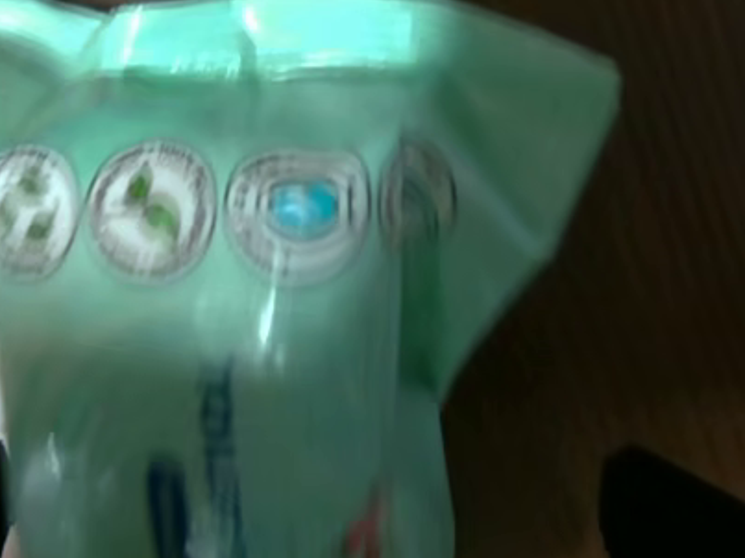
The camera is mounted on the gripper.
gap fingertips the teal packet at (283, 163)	2.2in
